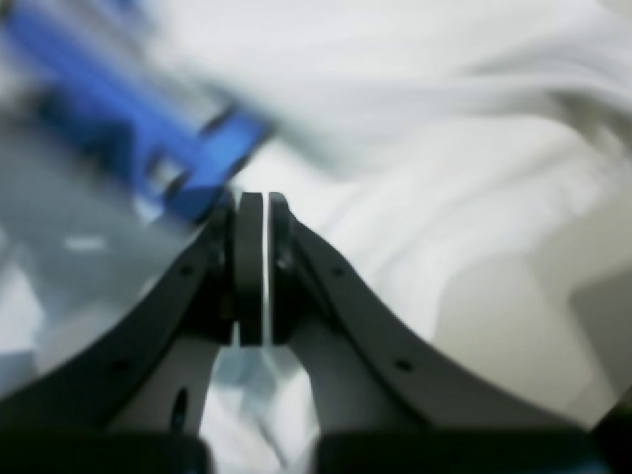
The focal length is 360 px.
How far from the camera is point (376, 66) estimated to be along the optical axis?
13.0 centimetres

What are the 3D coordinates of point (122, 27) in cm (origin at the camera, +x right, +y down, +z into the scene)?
(-5.5, -5.9, 9.7)

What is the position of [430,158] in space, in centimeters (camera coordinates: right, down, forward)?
(4.7, -3.3, 15.6)

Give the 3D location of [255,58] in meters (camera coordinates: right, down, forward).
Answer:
(-0.020, -0.057, 0.114)

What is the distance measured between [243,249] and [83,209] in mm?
63

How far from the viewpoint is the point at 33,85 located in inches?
3.73

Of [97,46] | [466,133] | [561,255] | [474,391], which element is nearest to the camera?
[474,391]

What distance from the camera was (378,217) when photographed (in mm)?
158

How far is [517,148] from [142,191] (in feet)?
0.53

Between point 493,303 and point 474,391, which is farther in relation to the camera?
point 493,303

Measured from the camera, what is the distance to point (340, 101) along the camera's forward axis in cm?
13.0

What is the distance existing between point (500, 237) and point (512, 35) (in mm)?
93

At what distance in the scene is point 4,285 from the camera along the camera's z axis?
0.11m

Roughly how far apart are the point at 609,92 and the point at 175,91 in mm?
195

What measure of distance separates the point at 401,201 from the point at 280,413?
0.12 meters

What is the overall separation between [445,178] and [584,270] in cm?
13.7

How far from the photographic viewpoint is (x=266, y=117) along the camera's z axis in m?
0.12

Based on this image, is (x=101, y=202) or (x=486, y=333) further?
(x=486, y=333)

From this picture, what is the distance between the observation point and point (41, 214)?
4.24 inches

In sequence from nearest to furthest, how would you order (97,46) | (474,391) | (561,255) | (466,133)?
1. (474,391)
2. (97,46)
3. (466,133)
4. (561,255)

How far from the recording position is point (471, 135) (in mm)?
159

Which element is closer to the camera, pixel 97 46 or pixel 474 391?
pixel 474 391

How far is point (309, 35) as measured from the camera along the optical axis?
0.12 m
